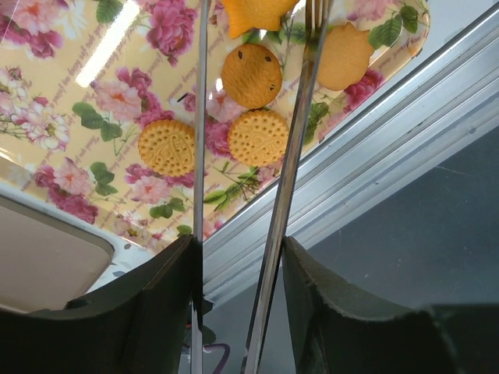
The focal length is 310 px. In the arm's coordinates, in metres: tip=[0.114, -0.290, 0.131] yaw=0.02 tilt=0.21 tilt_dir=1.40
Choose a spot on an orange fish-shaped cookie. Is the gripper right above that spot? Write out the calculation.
Orange fish-shaped cookie: pixel (246, 13)
Where the gripper would land: (237, 140)
Offset right in the picture ≈ 0.008 m
Offset up in the picture ≈ 0.086 m
Picture right, in the arm's axes = (cos(yaw), sin(yaw)) = (cos(0.02), sin(0.02)) = (1.000, 0.020)
Picture up, in the arm's axes = (-sin(yaw), cos(yaw)) = (-0.020, 1.000)
Move = offset right × picture right + offset up × picture up = 0.008 × (1.000, 0.020) + 0.086 × (-0.020, 1.000) = (0.006, 0.086) m
Target = tip + move = (0.114, -0.290) + (0.006, 0.086) = (0.120, -0.204) m
Distance to move = √(0.006² + 0.086²) = 0.086 m
Lined up (within 0.02 m)? 0.086 ≥ 0.02, so no
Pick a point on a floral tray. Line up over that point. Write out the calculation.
Floral tray: pixel (92, 70)
Where the gripper would land: (237, 140)
Offset right in the picture ≈ -0.097 m
Offset up in the picture ≈ 0.050 m
Picture right, in the arm's axes = (cos(yaw), sin(yaw)) = (cos(0.02), sin(0.02)) = (1.000, 0.020)
Picture up, in the arm's axes = (-sin(yaw), cos(yaw)) = (-0.020, 1.000)
Move = offset right × picture right + offset up × picture up = -0.097 × (1.000, 0.020) + 0.050 × (-0.020, 1.000) = (-0.098, 0.048) m
Target = tip + move = (0.114, -0.290) + (-0.098, 0.048) = (0.016, -0.242) m
Distance to move = √((-0.098)² + 0.048²) = 0.109 m
Lined up before the move (within 0.02 m)? 0.109 ≥ 0.02, so no
